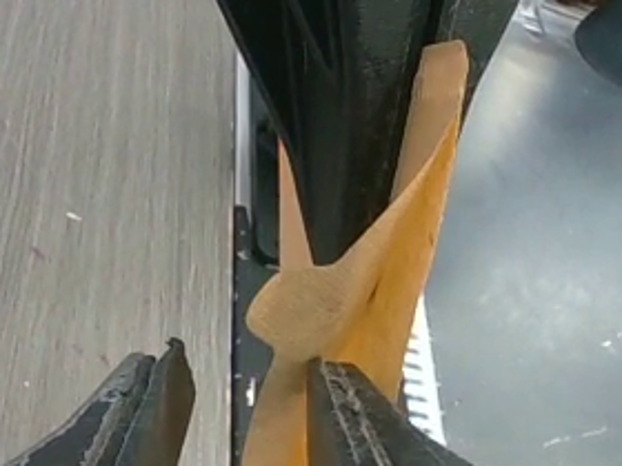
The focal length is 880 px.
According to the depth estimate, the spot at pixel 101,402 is 4.5 inches from the camera.
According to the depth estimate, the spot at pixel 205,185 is 21.7 inches from the camera.
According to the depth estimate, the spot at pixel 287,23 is 6.6 inches from the camera.
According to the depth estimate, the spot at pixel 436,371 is 21.1 inches from the camera.
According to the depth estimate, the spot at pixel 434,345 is 21.6 inches from the camera.
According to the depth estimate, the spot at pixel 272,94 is 6.6 inches from the camera.
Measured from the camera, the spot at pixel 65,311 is 17.9 inches away.
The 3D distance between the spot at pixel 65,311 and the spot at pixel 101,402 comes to 14.0 inches.
